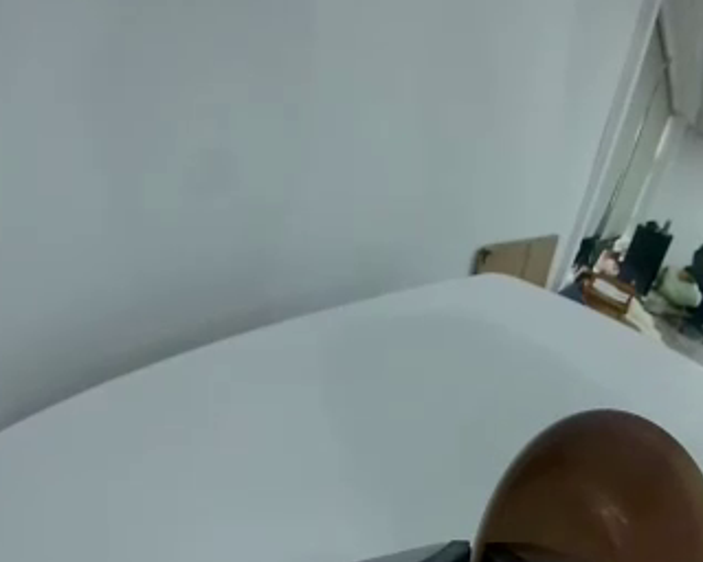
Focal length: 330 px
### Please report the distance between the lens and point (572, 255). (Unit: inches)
52.3

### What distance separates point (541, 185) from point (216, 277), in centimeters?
89.1

